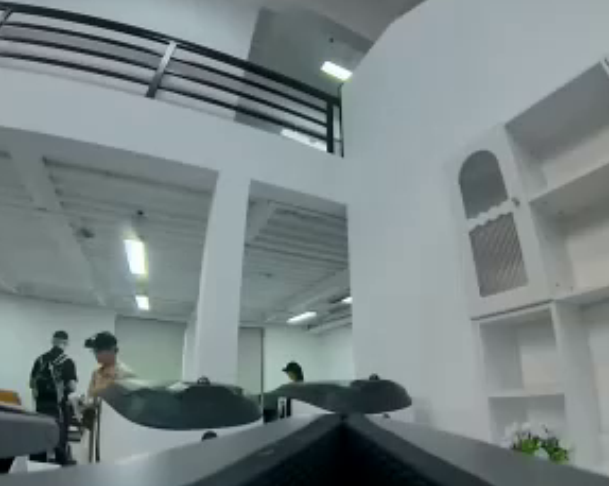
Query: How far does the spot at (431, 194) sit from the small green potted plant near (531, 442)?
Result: 130 cm.
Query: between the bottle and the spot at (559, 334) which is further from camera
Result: I'd need a view that shows the bottle, and this one doesn't.
